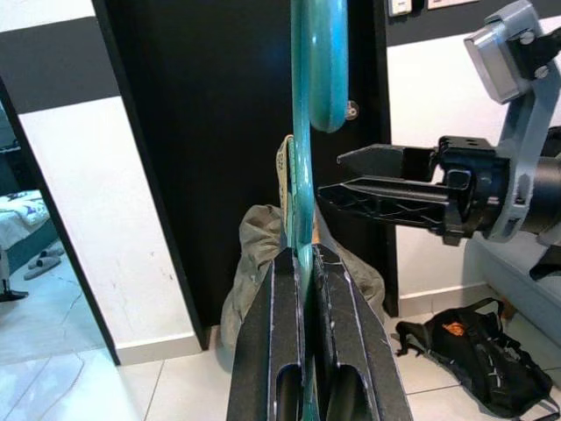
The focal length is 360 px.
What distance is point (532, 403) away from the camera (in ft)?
3.160

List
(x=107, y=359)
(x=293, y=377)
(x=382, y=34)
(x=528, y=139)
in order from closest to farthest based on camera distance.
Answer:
1. (x=293, y=377)
2. (x=528, y=139)
3. (x=382, y=34)
4. (x=107, y=359)

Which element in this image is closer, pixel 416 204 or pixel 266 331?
pixel 266 331

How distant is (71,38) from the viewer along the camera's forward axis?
92.6 cm

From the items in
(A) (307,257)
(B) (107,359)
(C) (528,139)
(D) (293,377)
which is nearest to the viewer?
(D) (293,377)

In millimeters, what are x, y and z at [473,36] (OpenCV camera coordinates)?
(97, -89, 188)

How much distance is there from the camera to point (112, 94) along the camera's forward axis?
97.8 cm

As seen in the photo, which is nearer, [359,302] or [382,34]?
[359,302]

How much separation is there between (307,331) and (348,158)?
188 mm

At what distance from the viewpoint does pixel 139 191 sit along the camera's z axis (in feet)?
3.490

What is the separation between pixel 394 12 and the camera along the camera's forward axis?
100.6cm

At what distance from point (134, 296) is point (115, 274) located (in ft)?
0.322

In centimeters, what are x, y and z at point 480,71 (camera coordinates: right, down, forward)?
(10.3, -7.2, 19.2)

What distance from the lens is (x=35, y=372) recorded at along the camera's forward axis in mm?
1289

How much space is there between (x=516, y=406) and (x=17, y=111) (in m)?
1.578

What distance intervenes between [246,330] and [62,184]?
1.172m

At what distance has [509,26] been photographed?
0.176 meters

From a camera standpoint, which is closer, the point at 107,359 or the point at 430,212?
the point at 430,212

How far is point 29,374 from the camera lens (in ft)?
4.217

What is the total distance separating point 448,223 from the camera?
19.7cm

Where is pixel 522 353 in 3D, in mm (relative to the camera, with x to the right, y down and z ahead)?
(725, 461, 1109)

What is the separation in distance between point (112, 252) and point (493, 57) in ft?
3.801

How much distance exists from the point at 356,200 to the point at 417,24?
105.0cm
